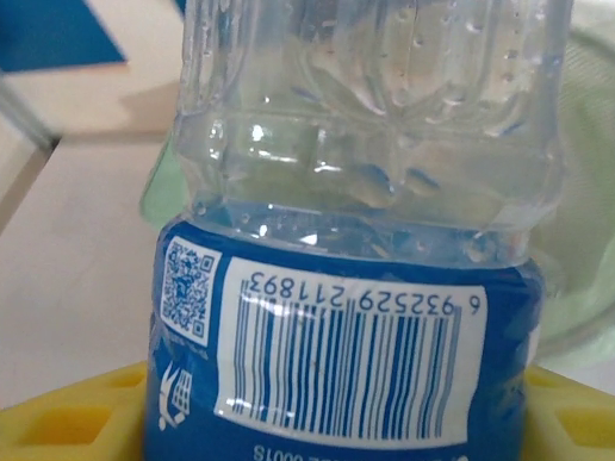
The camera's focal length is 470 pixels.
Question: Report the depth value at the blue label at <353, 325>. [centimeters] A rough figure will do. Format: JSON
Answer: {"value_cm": 4}

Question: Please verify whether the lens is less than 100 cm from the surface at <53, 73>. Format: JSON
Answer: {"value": true}

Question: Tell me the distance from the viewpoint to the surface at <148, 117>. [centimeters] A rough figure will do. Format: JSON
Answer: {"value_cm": 80}

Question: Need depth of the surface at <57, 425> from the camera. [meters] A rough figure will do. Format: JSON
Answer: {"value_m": 0.07}

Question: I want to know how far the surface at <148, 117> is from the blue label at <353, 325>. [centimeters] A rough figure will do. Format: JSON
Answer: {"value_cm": 83}

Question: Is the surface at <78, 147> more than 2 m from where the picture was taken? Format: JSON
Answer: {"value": false}

